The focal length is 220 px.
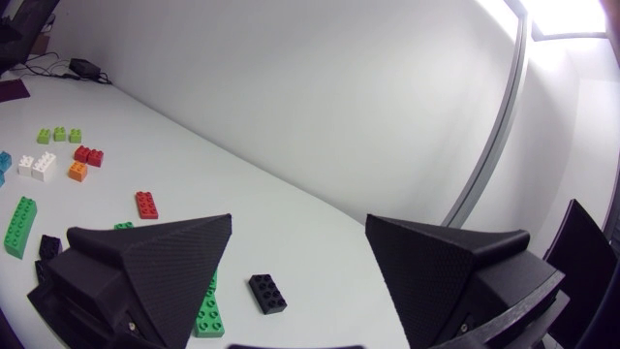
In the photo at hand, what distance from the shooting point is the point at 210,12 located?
2.187ft

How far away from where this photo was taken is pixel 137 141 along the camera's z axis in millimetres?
480

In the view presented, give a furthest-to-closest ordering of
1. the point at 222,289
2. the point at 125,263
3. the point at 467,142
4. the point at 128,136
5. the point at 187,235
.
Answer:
the point at 467,142, the point at 128,136, the point at 222,289, the point at 187,235, the point at 125,263

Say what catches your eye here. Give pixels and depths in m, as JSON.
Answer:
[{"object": "black brick", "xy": [266, 293], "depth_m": 0.274}]

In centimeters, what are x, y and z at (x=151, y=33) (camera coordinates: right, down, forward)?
(-66.9, -58.1, 68.5)

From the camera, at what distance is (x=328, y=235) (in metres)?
0.575

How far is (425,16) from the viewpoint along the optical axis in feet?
2.095

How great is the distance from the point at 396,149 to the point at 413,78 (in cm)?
28.4

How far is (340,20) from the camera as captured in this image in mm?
670

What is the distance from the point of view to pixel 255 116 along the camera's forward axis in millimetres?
767

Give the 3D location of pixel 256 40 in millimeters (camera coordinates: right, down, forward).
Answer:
(-164, -446, 699)

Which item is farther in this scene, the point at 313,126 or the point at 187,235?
the point at 313,126

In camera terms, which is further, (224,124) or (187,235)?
(224,124)

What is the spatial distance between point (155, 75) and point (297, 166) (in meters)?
0.725

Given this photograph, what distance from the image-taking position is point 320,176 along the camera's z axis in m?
0.813

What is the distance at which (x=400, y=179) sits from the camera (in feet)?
2.628

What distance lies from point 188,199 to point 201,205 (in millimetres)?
29

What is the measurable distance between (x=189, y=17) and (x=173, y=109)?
39.2cm
